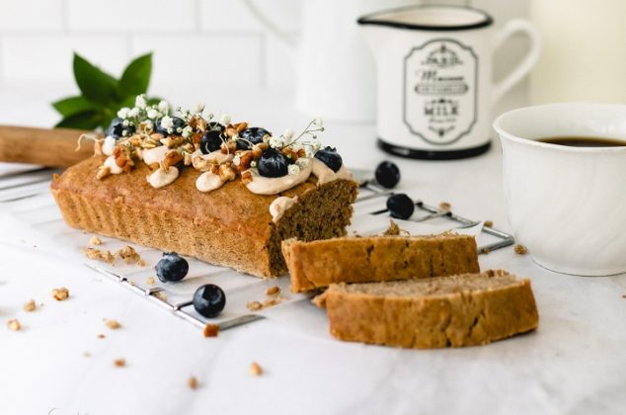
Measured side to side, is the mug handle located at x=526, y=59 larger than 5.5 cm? No
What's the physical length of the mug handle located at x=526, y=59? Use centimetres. ~6.0 cm
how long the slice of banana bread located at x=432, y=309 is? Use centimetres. ~10.5 cm
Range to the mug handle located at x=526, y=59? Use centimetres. ~91.2 cm
